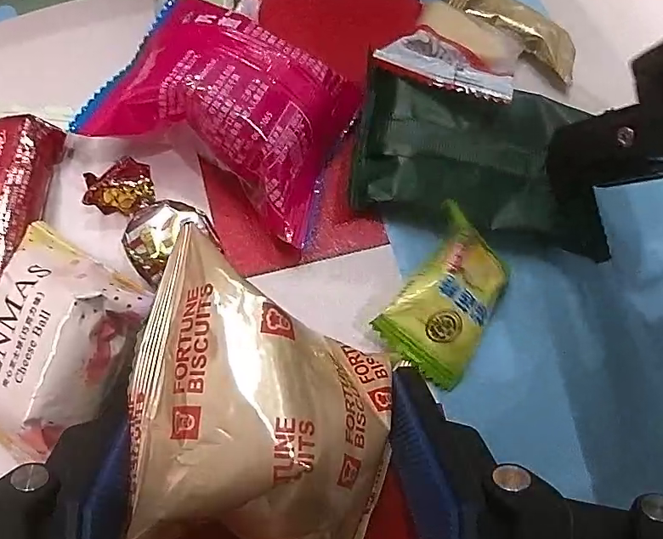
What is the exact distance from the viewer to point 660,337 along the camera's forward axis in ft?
0.503

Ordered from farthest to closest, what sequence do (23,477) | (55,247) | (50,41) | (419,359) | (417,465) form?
(50,41), (419,359), (55,247), (417,465), (23,477)

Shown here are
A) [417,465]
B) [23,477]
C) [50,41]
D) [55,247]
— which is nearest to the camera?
[23,477]

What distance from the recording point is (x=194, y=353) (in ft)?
0.289

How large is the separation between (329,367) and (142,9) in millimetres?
146

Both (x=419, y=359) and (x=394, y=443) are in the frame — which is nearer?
(x=394, y=443)

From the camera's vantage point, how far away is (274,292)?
0.139 meters

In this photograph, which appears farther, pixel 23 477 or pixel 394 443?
pixel 394 443

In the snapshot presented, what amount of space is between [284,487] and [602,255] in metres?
0.124

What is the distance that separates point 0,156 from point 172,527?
0.348 feet

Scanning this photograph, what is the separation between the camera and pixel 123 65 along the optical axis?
155 mm

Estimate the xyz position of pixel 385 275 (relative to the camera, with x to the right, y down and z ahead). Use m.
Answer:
(0.015, 0.002, 0.145)

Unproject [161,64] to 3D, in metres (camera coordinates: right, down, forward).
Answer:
(-0.043, -0.053, 0.123)

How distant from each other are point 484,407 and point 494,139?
0.247ft

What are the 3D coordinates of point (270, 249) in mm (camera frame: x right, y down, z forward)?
(-17, -5, 142)

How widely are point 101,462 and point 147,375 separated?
0.018 metres

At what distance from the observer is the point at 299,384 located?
0.285 ft

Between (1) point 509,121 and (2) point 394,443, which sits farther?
(1) point 509,121

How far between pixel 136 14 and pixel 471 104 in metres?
0.120

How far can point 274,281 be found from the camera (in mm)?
140

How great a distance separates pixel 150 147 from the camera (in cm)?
14.6

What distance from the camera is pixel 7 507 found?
6.2 cm

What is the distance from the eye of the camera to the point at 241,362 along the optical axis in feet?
0.282
